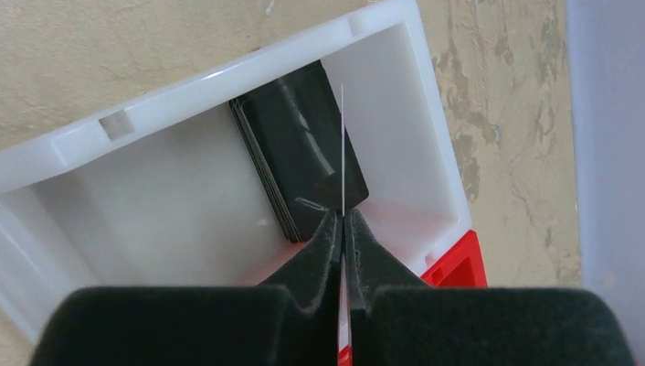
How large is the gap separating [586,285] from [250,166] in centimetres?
48.9

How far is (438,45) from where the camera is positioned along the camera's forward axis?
0.923ft

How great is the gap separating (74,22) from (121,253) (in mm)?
100

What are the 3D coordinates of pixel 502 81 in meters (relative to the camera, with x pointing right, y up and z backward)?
(0.155, 0.087, -0.330)

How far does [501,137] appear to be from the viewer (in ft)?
1.114

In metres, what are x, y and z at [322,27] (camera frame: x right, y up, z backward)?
(0.000, 0.055, -0.139)

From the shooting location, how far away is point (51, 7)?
0.161 m

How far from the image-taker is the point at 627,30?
0.368 meters

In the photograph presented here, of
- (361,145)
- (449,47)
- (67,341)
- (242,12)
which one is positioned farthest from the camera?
(449,47)

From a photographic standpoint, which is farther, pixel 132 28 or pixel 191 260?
pixel 191 260

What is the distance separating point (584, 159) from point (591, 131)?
3.3 centimetres

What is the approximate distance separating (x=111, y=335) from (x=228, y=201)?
0.591ft

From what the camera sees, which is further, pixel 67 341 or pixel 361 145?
pixel 361 145

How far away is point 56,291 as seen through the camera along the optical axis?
0.137 m

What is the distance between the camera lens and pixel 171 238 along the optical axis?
0.197 m

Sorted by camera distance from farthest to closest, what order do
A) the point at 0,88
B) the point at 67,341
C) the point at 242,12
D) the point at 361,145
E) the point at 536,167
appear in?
1. the point at 536,167
2. the point at 361,145
3. the point at 242,12
4. the point at 0,88
5. the point at 67,341

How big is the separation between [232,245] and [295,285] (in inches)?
5.58

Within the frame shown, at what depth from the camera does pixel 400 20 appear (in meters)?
0.157

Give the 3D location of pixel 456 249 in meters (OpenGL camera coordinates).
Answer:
(0.064, -0.032, -0.188)

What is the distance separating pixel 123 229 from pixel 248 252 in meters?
0.063

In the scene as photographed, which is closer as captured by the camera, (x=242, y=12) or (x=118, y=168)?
(x=118, y=168)

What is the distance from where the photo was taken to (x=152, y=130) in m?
0.114

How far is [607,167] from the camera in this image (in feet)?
1.416
